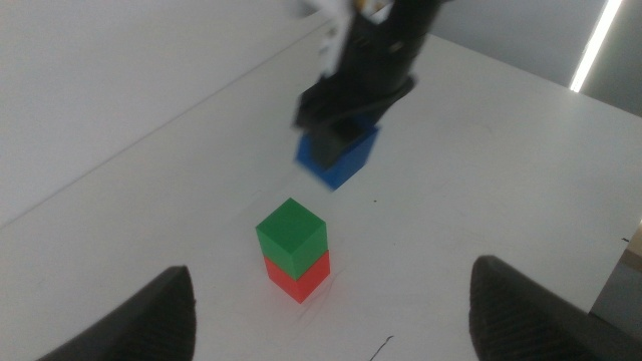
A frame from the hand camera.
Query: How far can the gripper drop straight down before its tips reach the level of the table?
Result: 37.1 centimetres
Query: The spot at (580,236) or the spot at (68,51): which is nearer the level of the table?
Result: the spot at (580,236)
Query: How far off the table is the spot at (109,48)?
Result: 17.9 centimetres
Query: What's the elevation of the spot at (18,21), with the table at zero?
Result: 25.6 centimetres
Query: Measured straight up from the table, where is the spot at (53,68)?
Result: 19.0 centimetres
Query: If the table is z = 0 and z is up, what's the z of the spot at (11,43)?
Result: 23.8 centimetres
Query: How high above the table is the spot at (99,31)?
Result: 20.4 centimetres
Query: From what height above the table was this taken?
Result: 48.1 centimetres
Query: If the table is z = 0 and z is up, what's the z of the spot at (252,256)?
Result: 0.0 centimetres
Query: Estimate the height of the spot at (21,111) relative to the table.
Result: 16.3 centimetres
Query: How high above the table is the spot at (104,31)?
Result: 20.2 centimetres
